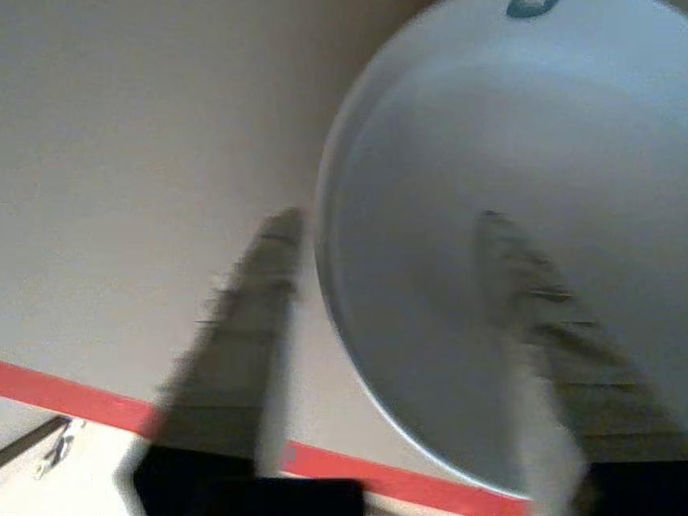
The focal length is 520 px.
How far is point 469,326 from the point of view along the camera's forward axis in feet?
0.470

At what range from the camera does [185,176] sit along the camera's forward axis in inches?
6.05

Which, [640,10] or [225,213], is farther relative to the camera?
[225,213]

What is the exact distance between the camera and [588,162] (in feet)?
0.477

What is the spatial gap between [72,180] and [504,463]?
0.136 m

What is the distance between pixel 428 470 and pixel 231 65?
139 millimetres

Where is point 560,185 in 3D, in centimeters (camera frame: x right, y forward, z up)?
(6.2, 14.8, 2.1)

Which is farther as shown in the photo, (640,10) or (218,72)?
(218,72)

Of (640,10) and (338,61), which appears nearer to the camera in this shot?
(640,10)

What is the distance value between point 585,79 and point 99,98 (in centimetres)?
13.7

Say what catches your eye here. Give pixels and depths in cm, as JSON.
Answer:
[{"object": "dish", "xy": [634, 164], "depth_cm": 14.2}]

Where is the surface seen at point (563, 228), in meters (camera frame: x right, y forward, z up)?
(0.063, 0.149, 0.008)

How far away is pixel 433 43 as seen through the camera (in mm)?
123

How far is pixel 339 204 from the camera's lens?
12.6cm

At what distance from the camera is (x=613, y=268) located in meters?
0.146

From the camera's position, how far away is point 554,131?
0.144 m

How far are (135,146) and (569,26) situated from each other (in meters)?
0.122

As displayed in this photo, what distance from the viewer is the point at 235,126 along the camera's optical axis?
0.514 feet
